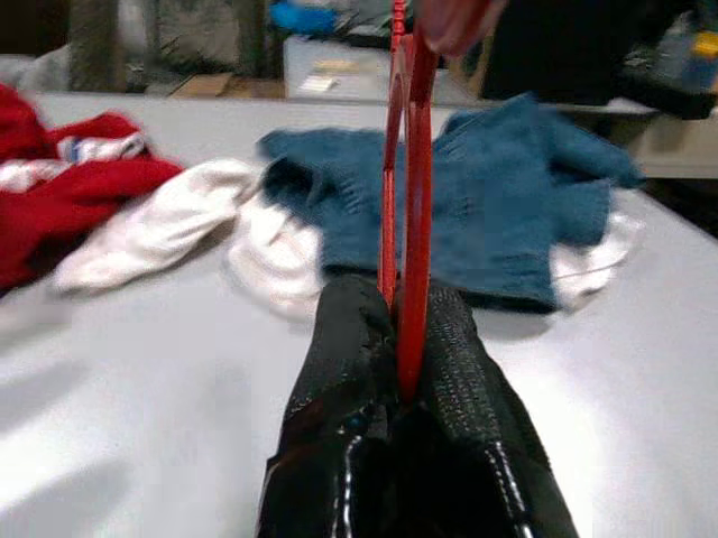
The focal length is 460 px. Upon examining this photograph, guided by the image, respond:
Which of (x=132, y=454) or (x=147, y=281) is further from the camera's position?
(x=147, y=281)

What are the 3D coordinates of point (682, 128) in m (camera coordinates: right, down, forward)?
(0.639, -0.266, 0.894)

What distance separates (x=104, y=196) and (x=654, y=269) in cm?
44.5

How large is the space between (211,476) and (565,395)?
0.631 ft

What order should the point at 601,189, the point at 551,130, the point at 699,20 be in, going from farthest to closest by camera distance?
the point at 699,20 > the point at 551,130 > the point at 601,189

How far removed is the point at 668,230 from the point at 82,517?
507 millimetres

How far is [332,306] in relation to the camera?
7.7 cm

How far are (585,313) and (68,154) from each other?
435 millimetres

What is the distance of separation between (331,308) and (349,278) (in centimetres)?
1.1

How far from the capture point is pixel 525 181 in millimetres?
365

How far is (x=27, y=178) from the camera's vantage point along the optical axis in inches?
13.65

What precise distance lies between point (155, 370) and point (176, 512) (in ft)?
0.275

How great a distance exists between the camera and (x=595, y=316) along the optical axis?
0.321 m

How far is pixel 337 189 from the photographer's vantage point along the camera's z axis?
0.351 m

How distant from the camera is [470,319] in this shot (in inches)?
2.94

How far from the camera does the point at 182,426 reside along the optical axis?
223 mm

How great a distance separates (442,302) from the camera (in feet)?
0.246

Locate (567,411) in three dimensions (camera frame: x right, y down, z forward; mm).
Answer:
(115, 80, 249)

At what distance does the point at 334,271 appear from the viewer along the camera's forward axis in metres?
0.294

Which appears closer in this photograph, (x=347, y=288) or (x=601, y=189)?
(x=347, y=288)

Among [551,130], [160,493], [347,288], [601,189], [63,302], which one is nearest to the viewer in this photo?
[347,288]

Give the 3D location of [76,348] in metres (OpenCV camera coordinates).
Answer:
(-0.158, 0.047, 0.260)

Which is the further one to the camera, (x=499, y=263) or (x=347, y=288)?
(x=499, y=263)
